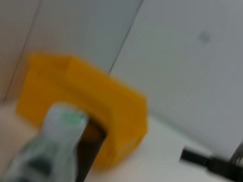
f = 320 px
1. Quick one: depth of the bottle at pixel column 46, row 165 (mm)?
It's roughly 245 mm from the lens.
2. Determine whether pixel column 210, row 9 or pixel column 78, row 74 is closer to the camera.
I'd say pixel column 78, row 74.
3. Which one is closer up, pixel column 16, row 36 or pixel column 231, row 154?
The nearer one is pixel column 16, row 36.
4. In this picture, how far from the camera is pixel column 205, row 38 (mm)?
It's roughly 836 mm from the lens.
